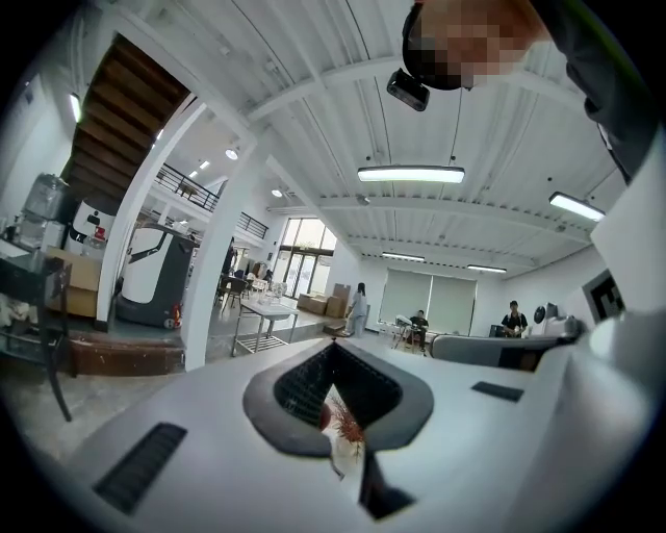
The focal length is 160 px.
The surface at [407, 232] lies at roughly 135.3 in from the camera.
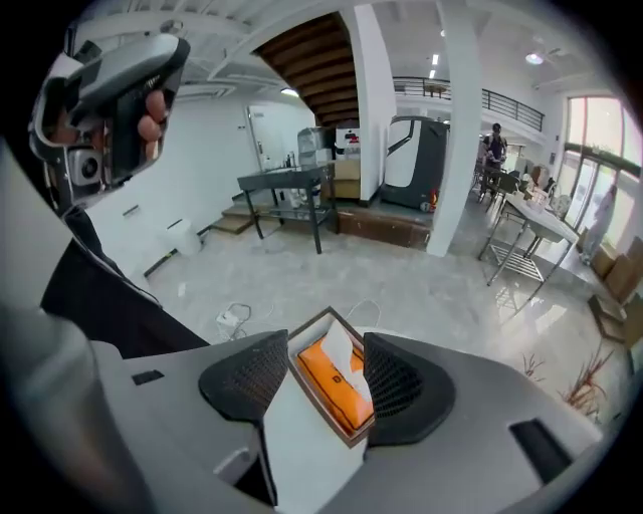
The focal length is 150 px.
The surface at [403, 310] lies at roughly 40.0 in from the camera.
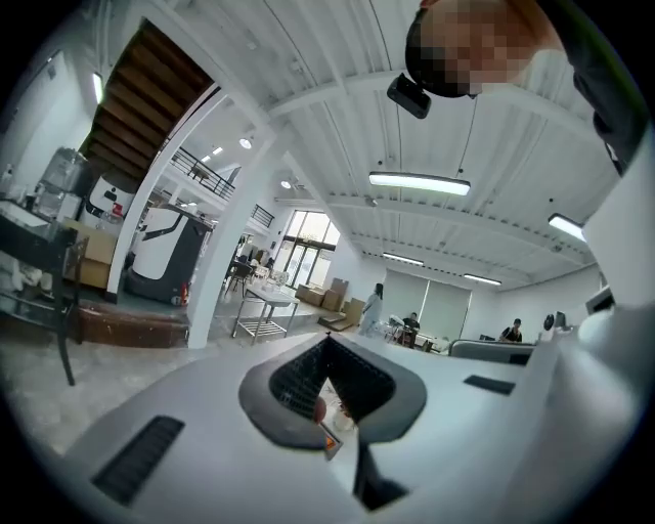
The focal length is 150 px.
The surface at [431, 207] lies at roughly 84.4 in from the camera.
